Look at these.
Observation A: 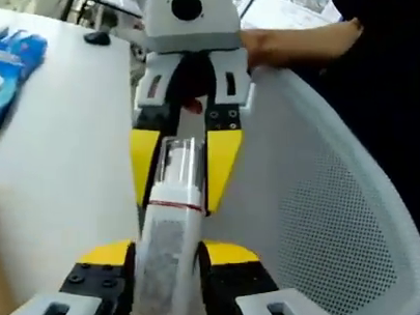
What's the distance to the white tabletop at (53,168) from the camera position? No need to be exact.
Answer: 9 inches
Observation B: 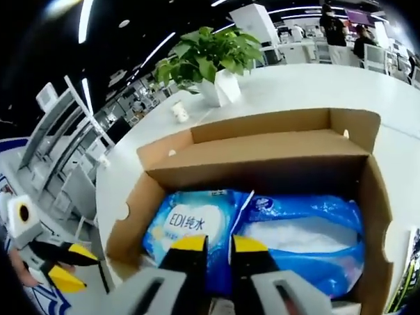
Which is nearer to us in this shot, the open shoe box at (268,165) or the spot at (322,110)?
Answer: the open shoe box at (268,165)
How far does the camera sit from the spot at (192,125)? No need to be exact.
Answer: 20 inches
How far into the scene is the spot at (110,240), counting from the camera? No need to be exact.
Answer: 6 inches
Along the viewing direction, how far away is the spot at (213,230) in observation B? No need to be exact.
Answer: 5 inches
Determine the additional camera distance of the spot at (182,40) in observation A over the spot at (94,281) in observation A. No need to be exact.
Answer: 4 inches
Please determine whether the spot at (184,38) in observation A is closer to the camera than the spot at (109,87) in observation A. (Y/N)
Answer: Y
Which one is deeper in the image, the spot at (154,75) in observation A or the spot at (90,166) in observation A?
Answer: the spot at (90,166) in observation A
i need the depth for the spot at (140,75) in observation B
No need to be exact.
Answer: 193 inches
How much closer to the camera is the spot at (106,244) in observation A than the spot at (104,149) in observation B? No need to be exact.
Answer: 56 inches
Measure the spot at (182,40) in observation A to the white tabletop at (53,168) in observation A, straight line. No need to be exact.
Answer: 9 inches
